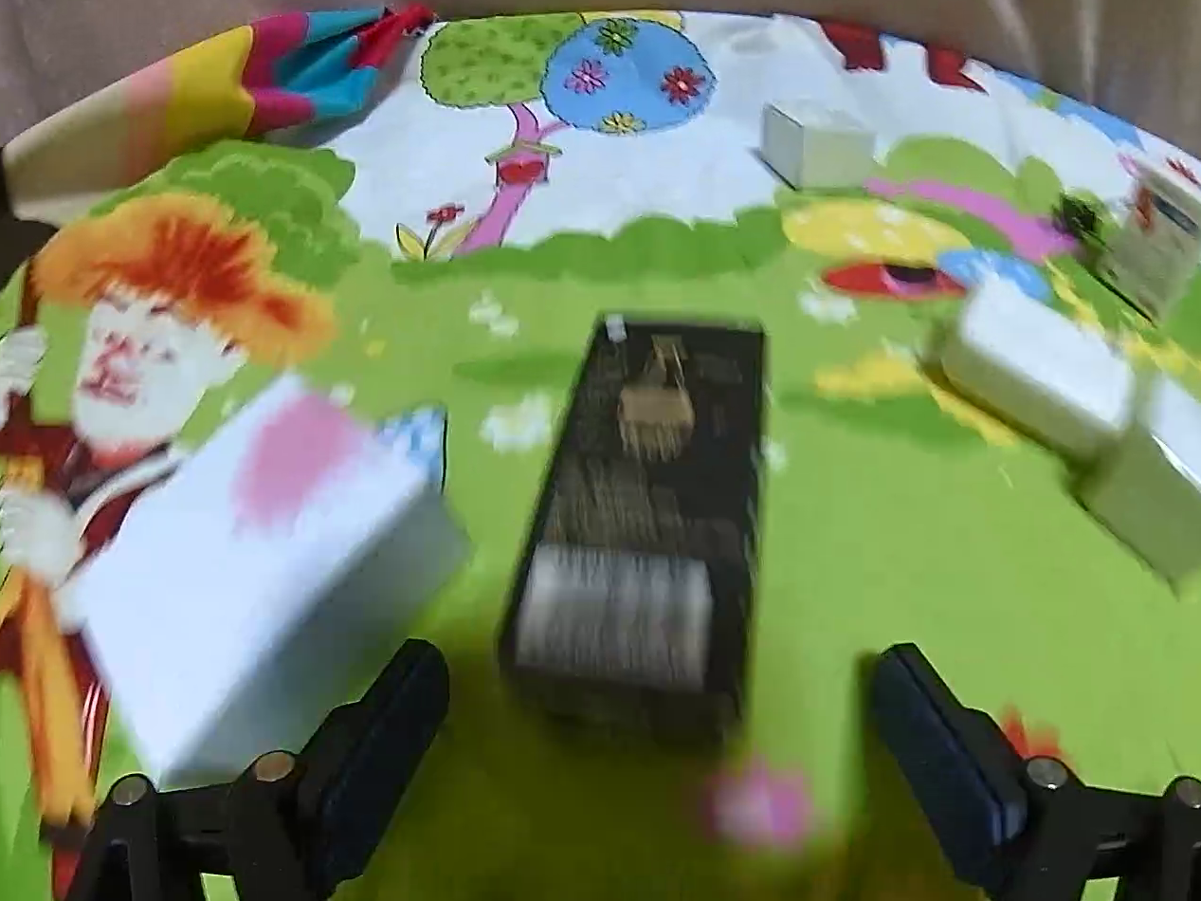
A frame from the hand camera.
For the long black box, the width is thirty-seven millimetres.
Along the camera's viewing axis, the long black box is ninety-five millimetres out.
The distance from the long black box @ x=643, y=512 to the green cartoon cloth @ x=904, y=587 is seventy-two millimetres.
